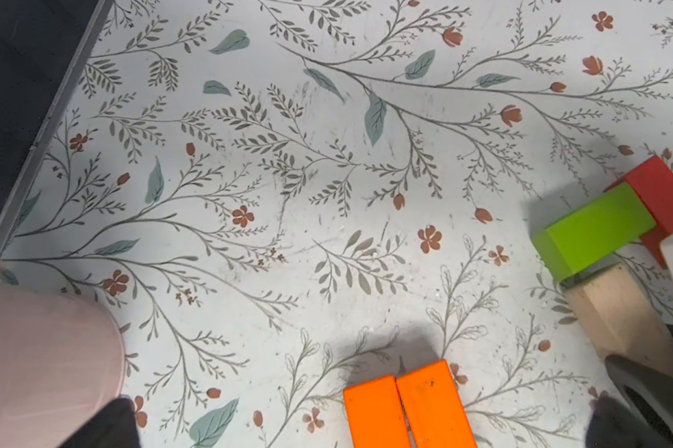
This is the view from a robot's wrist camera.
Is the green brick still farther away than 0.08 m along the line the tool tip is pointing? Reply YES or NO. -> YES
Give me the side offset to the green brick, measured from the fingertips. Answer in metres. Round it. -> Just about 0.15 m right.
